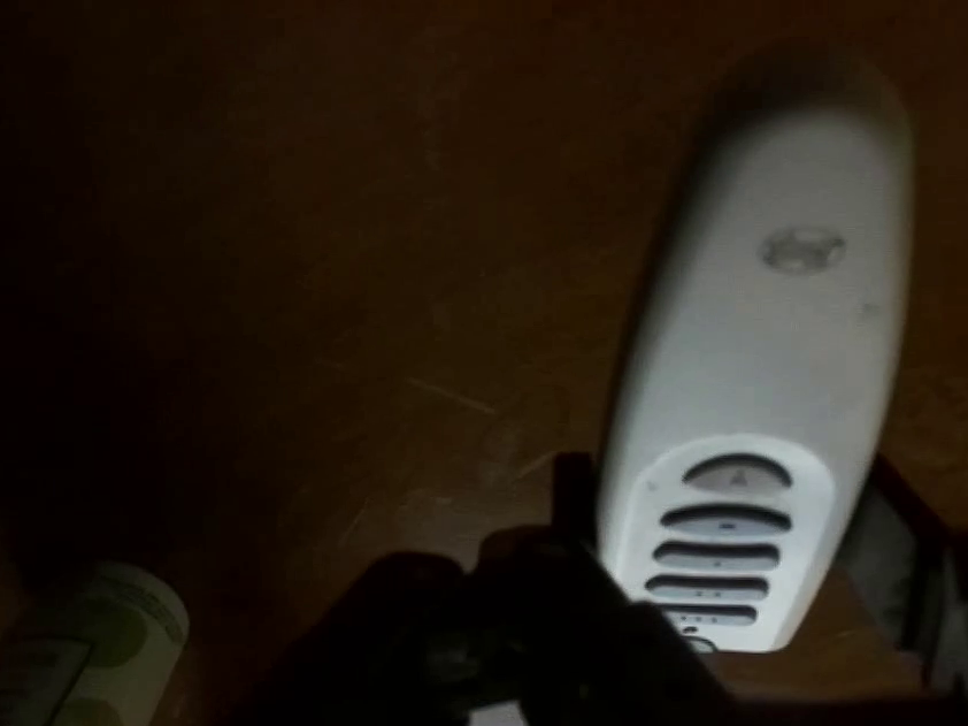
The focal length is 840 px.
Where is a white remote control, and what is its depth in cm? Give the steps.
Position in the image: (758, 344)
Endpoints: (635, 311), (891, 390)
Apparent span = √((891 - 635)² + (390 - 311)²) = 268 px
Physical span ≈ 4.1 cm
Distance = focal length × physical span / apparent span = 840 × 4.1 / 268 = 12.9 cm
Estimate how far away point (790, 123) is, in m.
0.104
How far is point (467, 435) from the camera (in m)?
0.286
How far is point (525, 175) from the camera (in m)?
0.245
